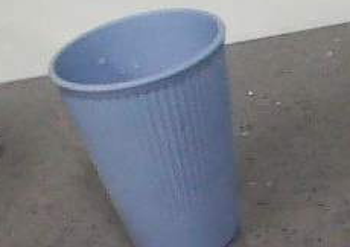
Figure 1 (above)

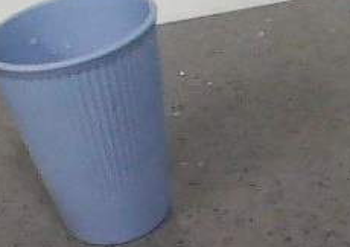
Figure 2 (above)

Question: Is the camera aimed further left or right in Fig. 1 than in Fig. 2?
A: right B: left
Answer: B

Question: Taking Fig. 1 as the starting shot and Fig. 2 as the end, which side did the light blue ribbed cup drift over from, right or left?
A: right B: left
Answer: A

